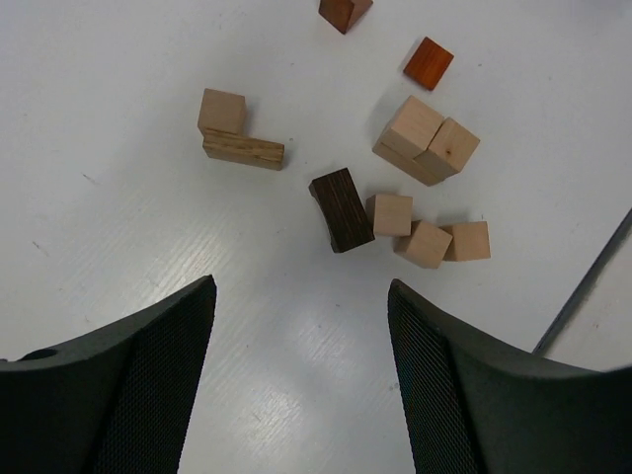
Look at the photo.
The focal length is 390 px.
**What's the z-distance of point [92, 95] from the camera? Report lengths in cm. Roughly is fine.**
30 centimeters

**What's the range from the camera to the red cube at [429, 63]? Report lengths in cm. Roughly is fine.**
32 centimeters

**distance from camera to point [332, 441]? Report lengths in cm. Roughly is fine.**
31 centimeters

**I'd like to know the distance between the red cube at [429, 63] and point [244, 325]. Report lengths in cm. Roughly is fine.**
26 centimeters

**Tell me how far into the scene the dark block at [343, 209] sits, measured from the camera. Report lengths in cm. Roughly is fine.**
29 centimeters

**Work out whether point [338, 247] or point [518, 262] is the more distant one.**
point [518, 262]

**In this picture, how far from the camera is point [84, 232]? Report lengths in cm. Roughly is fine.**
30 centimeters

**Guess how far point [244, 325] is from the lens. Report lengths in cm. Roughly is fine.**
31 centimeters

